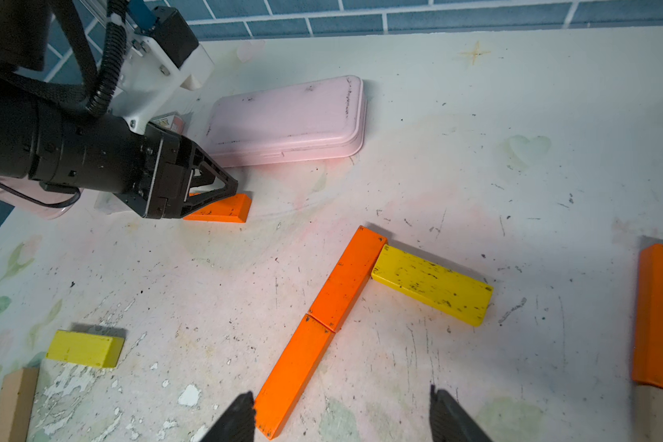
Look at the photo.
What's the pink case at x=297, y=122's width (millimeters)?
A gripper closing on the pink case at x=297, y=122 needs an opening of about 86 mm.
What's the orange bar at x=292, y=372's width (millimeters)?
A gripper closing on the orange bar at x=292, y=372 needs an opening of about 30 mm.
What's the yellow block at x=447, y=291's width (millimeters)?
A gripper closing on the yellow block at x=447, y=291 needs an opening of about 31 mm.
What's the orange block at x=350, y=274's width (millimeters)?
A gripper closing on the orange block at x=350, y=274 needs an opening of about 30 mm.
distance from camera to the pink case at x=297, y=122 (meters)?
The pink case at x=297, y=122 appears at a camera distance of 0.298 m.
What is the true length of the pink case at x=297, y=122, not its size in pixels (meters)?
End to end, the pink case at x=297, y=122 spans about 0.196 m.
